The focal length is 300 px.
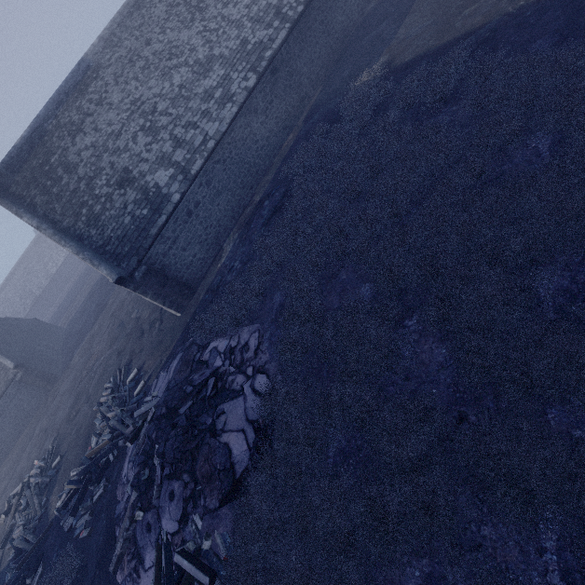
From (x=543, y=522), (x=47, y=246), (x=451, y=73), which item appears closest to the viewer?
(x=543, y=522)

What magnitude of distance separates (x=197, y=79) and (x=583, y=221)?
1641 cm

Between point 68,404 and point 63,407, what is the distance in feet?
2.82

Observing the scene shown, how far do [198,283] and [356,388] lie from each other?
10868 millimetres

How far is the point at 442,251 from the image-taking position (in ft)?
20.1

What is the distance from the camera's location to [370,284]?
7378mm

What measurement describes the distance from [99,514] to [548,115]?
57.5 ft

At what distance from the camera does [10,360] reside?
2395 cm

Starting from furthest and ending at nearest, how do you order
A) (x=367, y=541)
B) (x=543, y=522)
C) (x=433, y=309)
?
(x=433, y=309) > (x=367, y=541) > (x=543, y=522)

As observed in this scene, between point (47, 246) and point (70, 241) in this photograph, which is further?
point (47, 246)

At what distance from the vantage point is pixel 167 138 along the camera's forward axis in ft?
46.2

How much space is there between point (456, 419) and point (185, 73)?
1808 centimetres

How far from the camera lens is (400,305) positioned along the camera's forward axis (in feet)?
20.4

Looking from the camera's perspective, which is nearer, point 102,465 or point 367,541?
point 367,541

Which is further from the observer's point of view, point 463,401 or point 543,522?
point 463,401

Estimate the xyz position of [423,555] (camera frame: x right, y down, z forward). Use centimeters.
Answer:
(190, 381, 431)

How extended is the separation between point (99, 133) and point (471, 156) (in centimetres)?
1611

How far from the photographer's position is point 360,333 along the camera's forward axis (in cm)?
648

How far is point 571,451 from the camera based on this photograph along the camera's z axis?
3630 millimetres

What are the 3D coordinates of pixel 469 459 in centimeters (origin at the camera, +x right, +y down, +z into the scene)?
(257, 242, 431)

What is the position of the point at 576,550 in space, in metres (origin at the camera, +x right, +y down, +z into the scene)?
(3.20, 2.91, 3.35)

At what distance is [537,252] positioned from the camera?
16.2ft

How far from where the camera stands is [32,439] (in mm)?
22161
